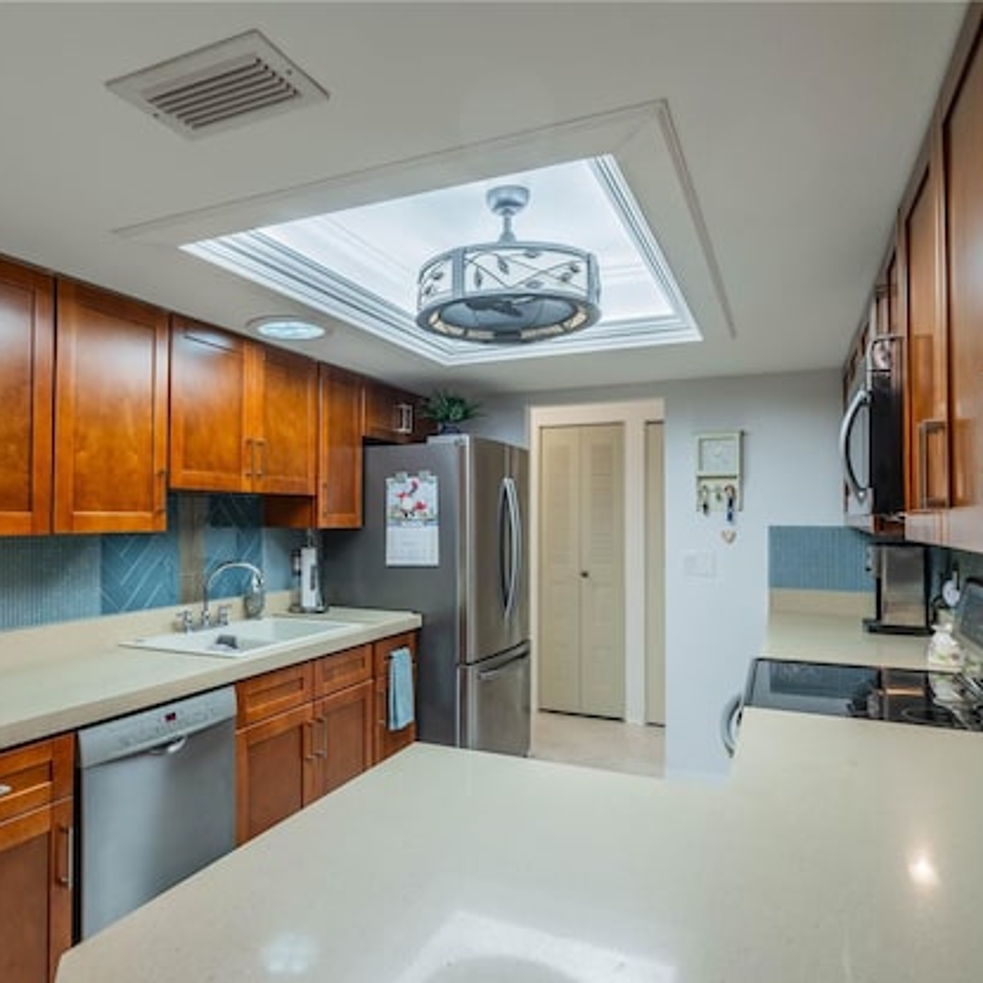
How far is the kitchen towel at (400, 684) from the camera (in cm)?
326.4
